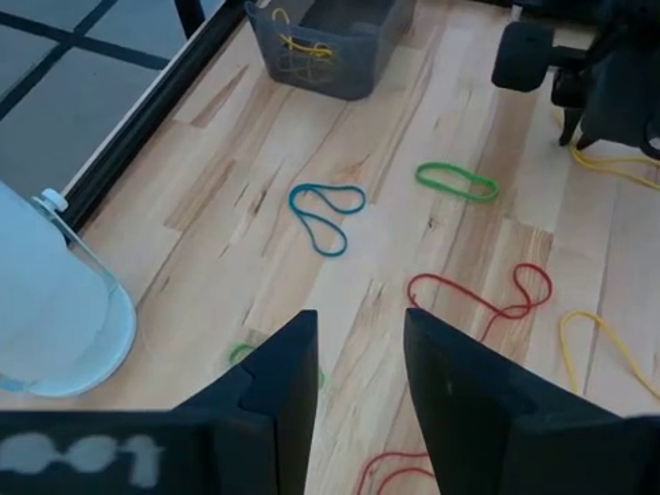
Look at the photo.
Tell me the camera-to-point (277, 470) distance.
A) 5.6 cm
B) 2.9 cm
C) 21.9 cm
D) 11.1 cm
A
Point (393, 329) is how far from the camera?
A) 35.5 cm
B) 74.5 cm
A
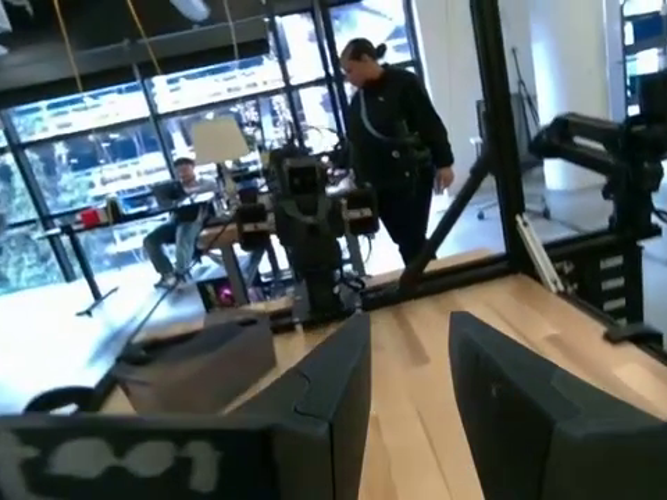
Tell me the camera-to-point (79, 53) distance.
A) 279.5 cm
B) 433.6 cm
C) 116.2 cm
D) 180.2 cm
B
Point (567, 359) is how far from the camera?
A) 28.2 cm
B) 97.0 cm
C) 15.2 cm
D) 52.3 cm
D
